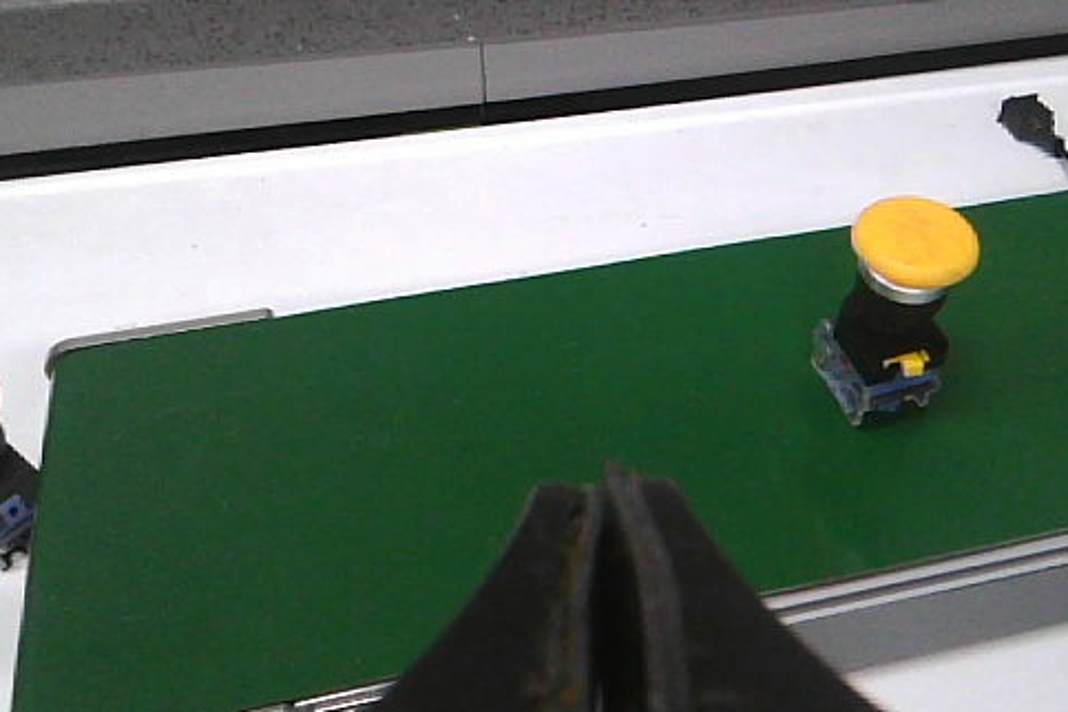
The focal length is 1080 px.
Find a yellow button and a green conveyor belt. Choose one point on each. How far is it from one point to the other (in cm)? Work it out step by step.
Yellow button: at (916, 242), depth ≈ 32.2 cm
Green conveyor belt: at (277, 498), depth ≈ 35.0 cm
Gap in the image plane ≈ 21.3 cm
Depth gap = 35.0 - 32.2 = 2.8 cm
Distance = √(gap in the image plane² + depth gap²) = √(21.3² + 2.8²) = 21.5 cm
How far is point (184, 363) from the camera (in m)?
0.386
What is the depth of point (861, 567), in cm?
33.5
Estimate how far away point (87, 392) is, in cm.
37.6
